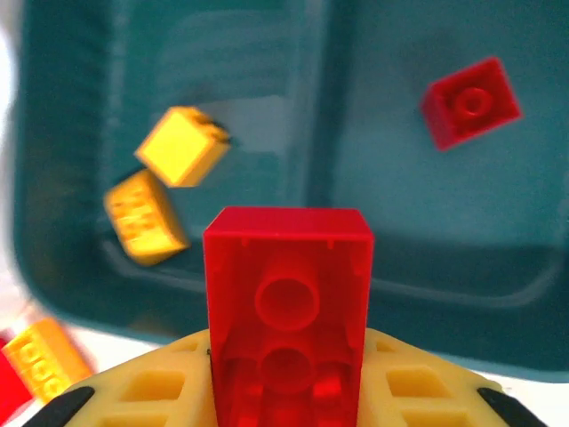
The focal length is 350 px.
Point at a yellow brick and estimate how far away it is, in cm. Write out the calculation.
Location: (184, 146)
Endpoints: (158, 176), (208, 117)
Apparent size = √((208 - 158)² + (176 - 117)²) = 77 px
Actual size ≈ 4.9 cm
Depth = focal length × actual size / apparent size = 350 × 4.9 / 77 = 22.3 cm
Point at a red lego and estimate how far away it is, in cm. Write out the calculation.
Location: (289, 269)
Endpoints: (209, 317), (365, 317)
Apparent size = 365 - 209 = 156 px
Actual size ≈ 3.1 cm
Depth = focal length × actual size / apparent size = 350 × 3.1 / 156 = 7.0 cm
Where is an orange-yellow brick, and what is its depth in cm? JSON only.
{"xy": [50, 365], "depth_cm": 25.8}
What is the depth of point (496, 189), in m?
0.208
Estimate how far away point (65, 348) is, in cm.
26.7
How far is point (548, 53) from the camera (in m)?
0.199
